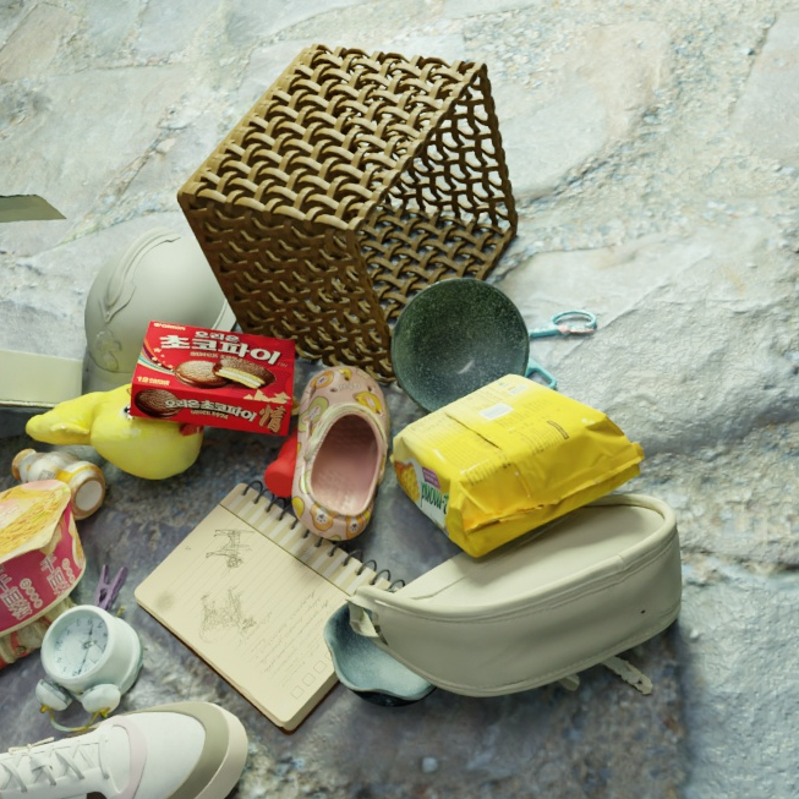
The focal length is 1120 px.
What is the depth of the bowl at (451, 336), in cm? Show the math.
Edge pixels: (393, 370), (523, 318)
Actual size across the line of sight ≈ 13.7 cm
Size in the image = √((523 − 393)² + (370 − 318)²) = 140 px
Distance = focal length × actual size / size in the image = 1120 × 13.7 / 140 = 109.6 cm
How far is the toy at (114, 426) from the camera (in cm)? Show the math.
Edge pixels: (36, 415), (187, 469)
Actual size across the line of sight ≈ 16.4 cm
Size in the image = √((187 − 36)² + (469 − 415)²) = 160 px
Distance = focal length × actual size / size in the image = 1120 × 16.4 / 160 = 114.8 cm
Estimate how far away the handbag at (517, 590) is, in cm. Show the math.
Edge pixels: (347, 601), (681, 592)
Actual size across the line of sight ≈ 26.5 cm
Size in the image = √((681 − 347)² + (601 − 592)²) = 334 px
Distance = focal length × actual size / size in the image = 1120 × 26.5 / 334 = 88.9 cm
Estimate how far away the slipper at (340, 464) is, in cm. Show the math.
Edge pixels: (351, 366), (336, 541)
Actual size across the line of sight ≈ 16.4 cm
Size in the image = √((351 − 336)² + (541 − 366)²) = 176 px
Distance = focal length × actual size / size in the image = 1120 × 16.4 / 176 = 104.4 cm
